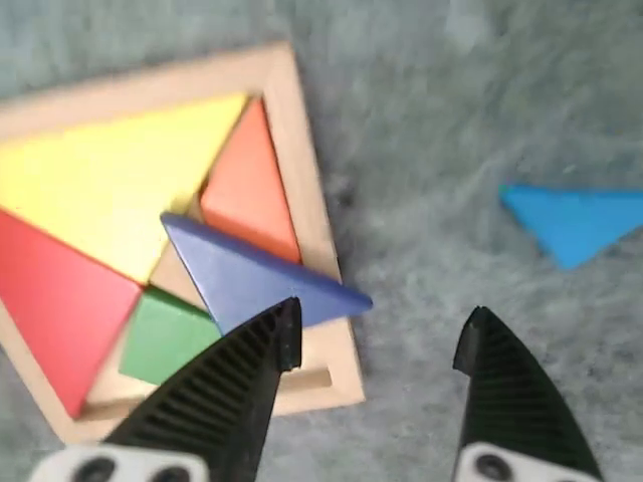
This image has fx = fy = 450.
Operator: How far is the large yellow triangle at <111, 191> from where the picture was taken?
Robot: 13.4cm
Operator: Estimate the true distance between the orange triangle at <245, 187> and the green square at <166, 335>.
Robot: 6.1cm
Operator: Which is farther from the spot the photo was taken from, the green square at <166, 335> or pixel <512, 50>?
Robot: The green square at <166, 335>
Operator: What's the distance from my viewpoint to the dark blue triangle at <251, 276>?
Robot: 13.7cm
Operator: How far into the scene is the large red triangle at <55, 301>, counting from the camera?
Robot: 15.1cm
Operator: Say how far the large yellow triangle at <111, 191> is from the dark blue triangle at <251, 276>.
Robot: 4.8cm
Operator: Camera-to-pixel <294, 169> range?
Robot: 13.1cm
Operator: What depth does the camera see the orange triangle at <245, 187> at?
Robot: 13.3cm
